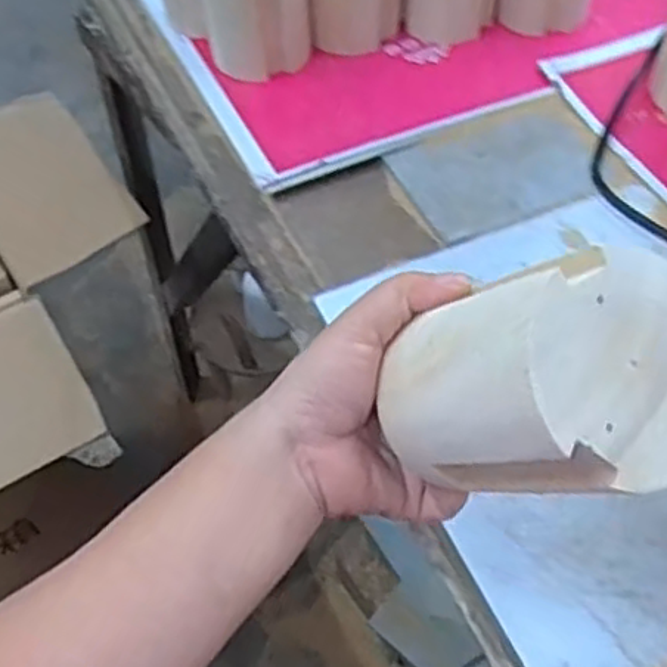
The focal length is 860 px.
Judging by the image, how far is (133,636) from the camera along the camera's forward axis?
29.6 centimetres

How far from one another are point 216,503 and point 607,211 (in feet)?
1.256

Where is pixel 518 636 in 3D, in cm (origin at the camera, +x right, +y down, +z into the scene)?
(8.9, 14.6, 41.1)

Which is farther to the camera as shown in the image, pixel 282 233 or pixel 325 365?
pixel 282 233

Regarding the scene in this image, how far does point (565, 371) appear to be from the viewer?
0.845 feet

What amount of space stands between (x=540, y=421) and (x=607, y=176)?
1.316 feet

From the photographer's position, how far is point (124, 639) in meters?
0.295

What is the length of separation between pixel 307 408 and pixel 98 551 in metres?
0.094

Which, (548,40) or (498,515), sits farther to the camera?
(548,40)

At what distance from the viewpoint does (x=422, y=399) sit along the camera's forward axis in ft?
1.023

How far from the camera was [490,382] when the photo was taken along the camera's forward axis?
0.271 m

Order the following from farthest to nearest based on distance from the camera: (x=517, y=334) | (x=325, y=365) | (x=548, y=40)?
1. (x=548, y=40)
2. (x=325, y=365)
3. (x=517, y=334)

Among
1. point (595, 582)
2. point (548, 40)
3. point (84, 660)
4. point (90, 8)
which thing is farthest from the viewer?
point (90, 8)

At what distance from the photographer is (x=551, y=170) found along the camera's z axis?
24.20 inches

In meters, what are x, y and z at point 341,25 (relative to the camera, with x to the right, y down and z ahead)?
(0.006, -0.243, 0.679)

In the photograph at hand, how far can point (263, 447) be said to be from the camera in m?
0.322

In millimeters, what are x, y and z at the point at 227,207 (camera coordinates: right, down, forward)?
(-80, -96, 652)

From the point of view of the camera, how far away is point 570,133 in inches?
24.81

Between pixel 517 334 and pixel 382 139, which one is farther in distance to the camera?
pixel 382 139

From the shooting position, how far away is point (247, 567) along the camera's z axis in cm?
31.6

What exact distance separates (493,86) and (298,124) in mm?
156

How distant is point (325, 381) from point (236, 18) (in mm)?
404

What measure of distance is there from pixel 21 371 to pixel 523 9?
49.7 cm
